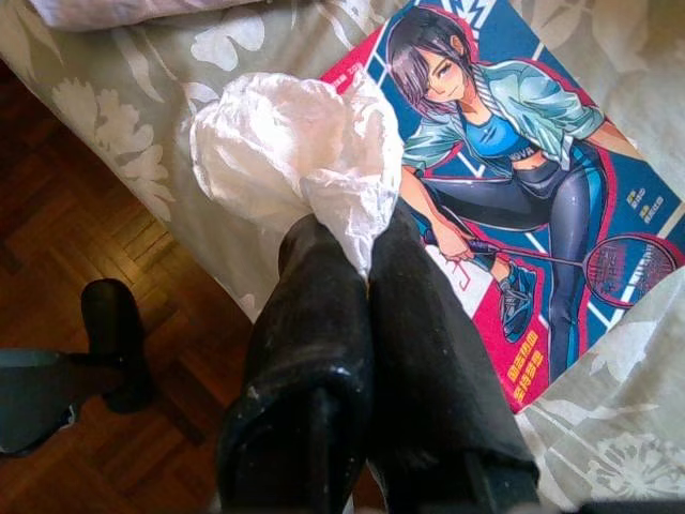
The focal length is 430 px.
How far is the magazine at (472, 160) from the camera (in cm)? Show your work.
True span: about 18.2 cm
Opposite edges: (366, 39), (614, 323)
Apparent span = sqrt((614 - 366)^2 + (323 - 39)^2) = 377 px
Depth = focal length * true span / apparent span = 430 * 18.2 / 377 = 20.8 cm
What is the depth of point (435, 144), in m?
0.20
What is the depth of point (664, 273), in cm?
21.0
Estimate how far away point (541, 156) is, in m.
0.21
